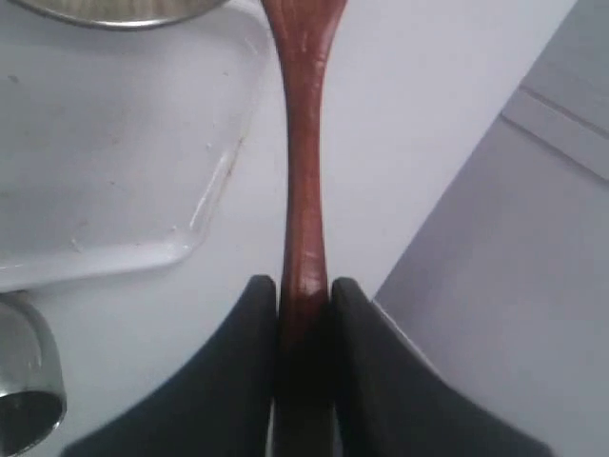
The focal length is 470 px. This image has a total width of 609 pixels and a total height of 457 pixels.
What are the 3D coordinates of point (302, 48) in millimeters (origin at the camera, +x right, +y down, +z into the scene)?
(0, -39, 116)

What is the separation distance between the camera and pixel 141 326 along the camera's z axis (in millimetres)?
379

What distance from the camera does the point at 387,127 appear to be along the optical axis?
413mm

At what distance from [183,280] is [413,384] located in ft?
1.062

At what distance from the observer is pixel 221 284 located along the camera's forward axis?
40.7 cm

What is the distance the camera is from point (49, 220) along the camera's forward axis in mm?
272

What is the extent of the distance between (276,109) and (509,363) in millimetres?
775

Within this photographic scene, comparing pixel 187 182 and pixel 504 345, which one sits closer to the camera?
pixel 187 182

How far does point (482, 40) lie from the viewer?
41.8 centimetres

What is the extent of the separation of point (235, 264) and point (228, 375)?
330mm

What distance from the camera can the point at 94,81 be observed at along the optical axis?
24.1 cm

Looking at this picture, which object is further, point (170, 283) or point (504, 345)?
point (504, 345)

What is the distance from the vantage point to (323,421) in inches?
4.23

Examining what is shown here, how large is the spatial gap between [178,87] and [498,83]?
0.344 meters

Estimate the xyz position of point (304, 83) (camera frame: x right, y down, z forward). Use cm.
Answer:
(0.0, -3.0, 11.5)

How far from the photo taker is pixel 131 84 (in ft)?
0.831

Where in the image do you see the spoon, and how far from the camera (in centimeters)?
(304, 171), 11.5 centimeters

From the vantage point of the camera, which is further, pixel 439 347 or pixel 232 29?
pixel 439 347
